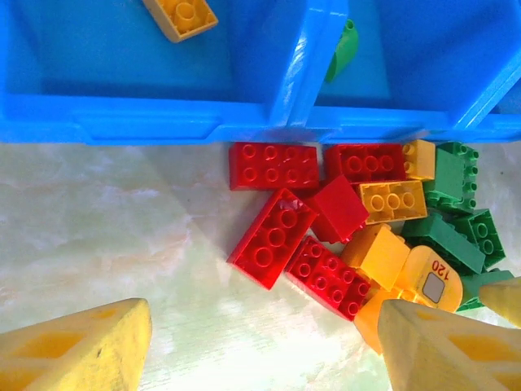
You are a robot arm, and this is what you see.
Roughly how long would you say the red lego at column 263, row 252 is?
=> I make the red lego at column 263, row 252 about 2.5 in.
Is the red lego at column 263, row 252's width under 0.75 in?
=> No
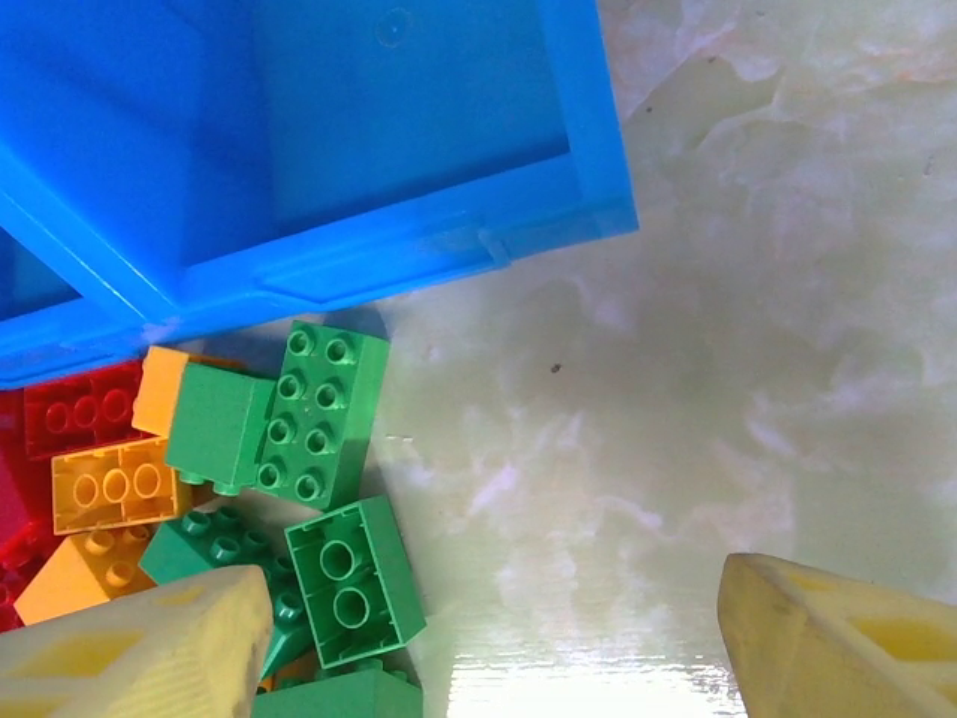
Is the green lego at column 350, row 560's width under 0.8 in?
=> No
